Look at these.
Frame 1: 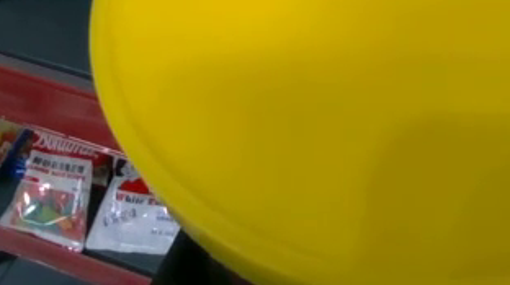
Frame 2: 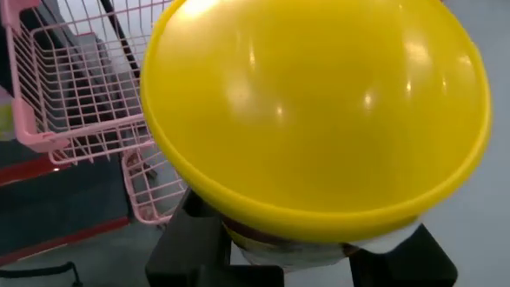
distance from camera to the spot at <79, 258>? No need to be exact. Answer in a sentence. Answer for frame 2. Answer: It's 951 millimetres away.
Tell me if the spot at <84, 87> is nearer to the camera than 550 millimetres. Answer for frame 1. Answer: Yes.
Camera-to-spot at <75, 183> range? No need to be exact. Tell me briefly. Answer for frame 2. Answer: 927 millimetres, roughly.
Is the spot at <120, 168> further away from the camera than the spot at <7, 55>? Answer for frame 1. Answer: Yes.
